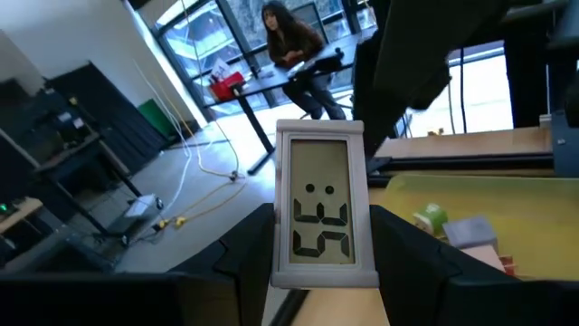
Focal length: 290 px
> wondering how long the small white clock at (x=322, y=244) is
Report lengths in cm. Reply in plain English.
The longest measurement of the small white clock at (x=322, y=244) is around 6.0 centimeters.
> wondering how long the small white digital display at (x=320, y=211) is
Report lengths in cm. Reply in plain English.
The longest measurement of the small white digital display at (x=320, y=211) is around 4.5 centimeters.
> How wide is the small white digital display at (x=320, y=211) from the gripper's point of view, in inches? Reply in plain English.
The span of the small white digital display at (x=320, y=211) from edge to edge is 0.8 inches.
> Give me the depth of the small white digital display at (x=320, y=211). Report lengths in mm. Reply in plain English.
The estimated depth of the small white digital display at (x=320, y=211) from the camera is 104 millimeters.
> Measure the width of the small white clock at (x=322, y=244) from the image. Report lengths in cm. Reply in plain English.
In reality, the small white clock at (x=322, y=244) is 3.3 centimeters wide.
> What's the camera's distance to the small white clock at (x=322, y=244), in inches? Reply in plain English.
The small white clock at (x=322, y=244) has a depth from the camera of 3.9 inches.
